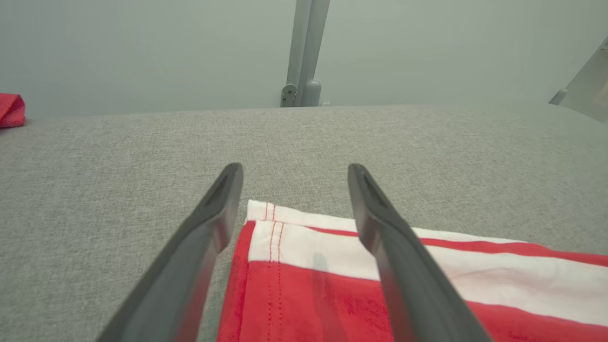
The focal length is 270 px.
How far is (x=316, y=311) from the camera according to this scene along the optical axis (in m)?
0.128

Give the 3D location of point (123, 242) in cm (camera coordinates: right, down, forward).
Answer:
(-10.4, 4.1, 14.6)

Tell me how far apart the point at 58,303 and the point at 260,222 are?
0.106 m

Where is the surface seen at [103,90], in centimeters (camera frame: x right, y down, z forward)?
(-39.5, -15.8, 47.8)

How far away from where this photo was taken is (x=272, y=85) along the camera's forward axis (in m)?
0.593

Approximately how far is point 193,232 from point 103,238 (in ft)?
0.378

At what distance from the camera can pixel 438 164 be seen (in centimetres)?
25.1

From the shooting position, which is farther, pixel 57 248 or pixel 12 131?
pixel 12 131

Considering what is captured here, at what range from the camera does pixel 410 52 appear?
65.0 centimetres

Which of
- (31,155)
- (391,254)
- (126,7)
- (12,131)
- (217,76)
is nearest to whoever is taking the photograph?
(391,254)

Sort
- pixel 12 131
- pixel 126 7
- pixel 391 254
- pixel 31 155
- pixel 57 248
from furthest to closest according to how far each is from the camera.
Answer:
pixel 126 7, pixel 12 131, pixel 31 155, pixel 57 248, pixel 391 254

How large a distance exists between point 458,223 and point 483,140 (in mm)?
155

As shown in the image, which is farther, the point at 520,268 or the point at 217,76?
the point at 217,76

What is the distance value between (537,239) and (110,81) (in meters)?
0.651

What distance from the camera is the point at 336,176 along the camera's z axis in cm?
21.6

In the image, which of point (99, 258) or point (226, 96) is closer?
point (99, 258)

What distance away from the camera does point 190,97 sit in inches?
21.58

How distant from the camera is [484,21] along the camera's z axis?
649 mm

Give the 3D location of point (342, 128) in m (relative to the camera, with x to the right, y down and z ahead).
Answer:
(0.040, -0.045, 0.281)

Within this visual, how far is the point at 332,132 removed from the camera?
0.269m

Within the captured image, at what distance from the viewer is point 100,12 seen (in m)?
0.391

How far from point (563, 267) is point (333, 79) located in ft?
1.863

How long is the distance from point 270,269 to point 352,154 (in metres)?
0.139
